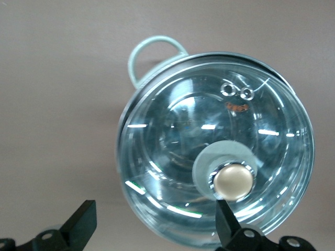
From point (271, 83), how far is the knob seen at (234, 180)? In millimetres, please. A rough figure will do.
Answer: 130 mm
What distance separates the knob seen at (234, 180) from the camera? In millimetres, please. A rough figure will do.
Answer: 191 mm
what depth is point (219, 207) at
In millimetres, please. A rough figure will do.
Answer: 137 mm
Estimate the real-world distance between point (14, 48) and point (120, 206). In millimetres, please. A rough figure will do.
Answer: 339 mm
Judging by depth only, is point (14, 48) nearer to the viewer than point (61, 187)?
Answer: yep
